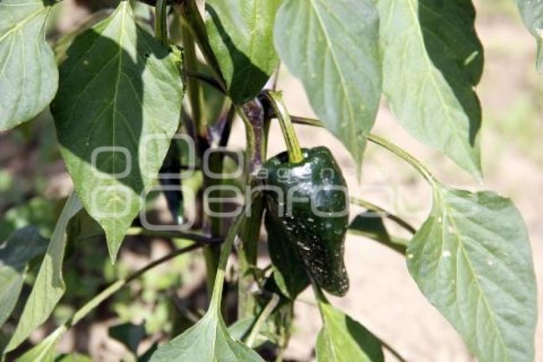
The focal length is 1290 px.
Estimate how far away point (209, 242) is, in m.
0.85
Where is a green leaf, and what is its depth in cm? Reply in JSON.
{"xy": [46, 279], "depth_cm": 75.8}
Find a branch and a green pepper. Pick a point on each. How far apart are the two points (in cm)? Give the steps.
Branch: pixel (124, 283), depth ≈ 84.4 cm
Green pepper: pixel (312, 212), depth ≈ 74.5 cm
Offset across the image ≈ 12.9 cm
Depth offset = 84.4 - 74.5 = 9.9 cm
Total distance = sqrt(offset across the image^2 + depth offset^2) = sqrt(12.9^2 + 9.9^2) = 16.3 cm
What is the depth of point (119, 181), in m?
0.69
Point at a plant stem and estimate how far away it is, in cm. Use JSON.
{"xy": [201, 123], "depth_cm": 82.0}
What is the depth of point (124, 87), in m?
0.69
